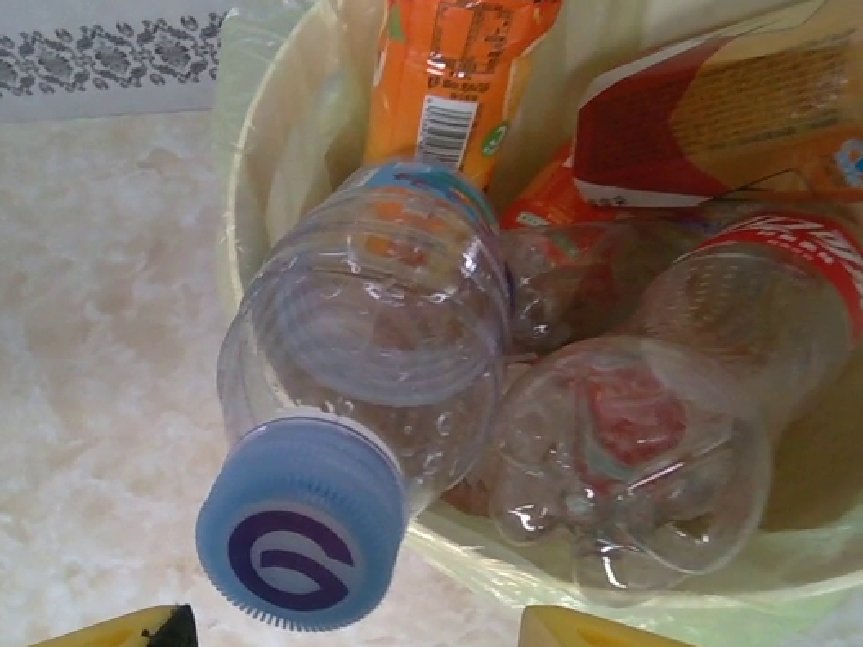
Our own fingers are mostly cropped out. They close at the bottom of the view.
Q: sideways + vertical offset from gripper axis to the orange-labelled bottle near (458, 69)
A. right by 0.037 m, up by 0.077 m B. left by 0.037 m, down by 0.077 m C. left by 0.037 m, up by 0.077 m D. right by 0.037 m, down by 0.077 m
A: A
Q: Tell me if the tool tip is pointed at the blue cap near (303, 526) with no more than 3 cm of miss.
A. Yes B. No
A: A
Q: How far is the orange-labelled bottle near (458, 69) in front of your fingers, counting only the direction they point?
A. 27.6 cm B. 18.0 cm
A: B
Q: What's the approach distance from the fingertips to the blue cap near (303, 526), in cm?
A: 0.7 cm
